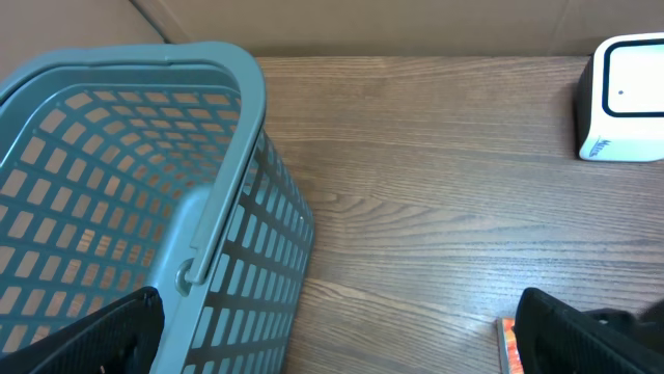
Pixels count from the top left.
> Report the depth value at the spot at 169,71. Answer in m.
0.279 metres or so.
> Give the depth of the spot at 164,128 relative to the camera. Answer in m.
The depth is 0.381 metres.
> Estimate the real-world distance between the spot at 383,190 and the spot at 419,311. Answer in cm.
16.5 centimetres
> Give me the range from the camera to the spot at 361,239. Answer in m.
0.458 metres.
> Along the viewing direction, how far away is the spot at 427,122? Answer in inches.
About 19.6 inches from the camera.
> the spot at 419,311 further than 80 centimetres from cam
No
